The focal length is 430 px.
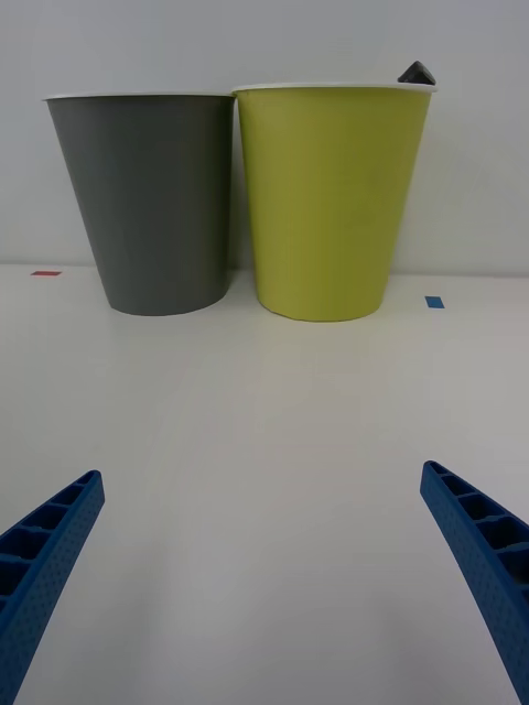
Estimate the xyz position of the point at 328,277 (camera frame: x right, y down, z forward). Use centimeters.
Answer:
(7.0, -8.1, 46.1)

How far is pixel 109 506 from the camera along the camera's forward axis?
0.264 metres

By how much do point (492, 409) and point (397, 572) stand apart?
178mm

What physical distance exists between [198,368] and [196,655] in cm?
25.0

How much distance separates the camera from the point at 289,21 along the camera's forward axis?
1.626ft

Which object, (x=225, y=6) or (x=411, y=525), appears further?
(x=225, y=6)

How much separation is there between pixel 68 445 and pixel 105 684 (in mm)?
169

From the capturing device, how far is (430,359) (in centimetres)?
41.4

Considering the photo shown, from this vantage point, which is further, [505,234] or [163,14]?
[505,234]

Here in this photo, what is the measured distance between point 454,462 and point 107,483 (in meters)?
0.232

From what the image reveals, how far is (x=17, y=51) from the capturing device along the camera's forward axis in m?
0.555

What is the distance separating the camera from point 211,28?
50.9 cm

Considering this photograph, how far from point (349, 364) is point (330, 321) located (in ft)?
0.309

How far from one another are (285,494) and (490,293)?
1.436 feet

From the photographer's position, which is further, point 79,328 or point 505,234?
point 505,234

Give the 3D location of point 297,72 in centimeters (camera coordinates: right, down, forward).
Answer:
(4.1, -34.2, 52.0)

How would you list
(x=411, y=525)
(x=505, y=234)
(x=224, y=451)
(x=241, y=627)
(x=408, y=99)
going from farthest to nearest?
(x=505, y=234)
(x=408, y=99)
(x=224, y=451)
(x=411, y=525)
(x=241, y=627)

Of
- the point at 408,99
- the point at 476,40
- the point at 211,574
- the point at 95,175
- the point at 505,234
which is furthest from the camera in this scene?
the point at 505,234

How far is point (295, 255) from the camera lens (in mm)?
456

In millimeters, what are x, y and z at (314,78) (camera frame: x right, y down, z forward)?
(63, -334, 521)

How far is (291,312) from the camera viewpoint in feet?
1.626

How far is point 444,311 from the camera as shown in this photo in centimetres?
51.3

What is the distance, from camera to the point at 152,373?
0.398 metres
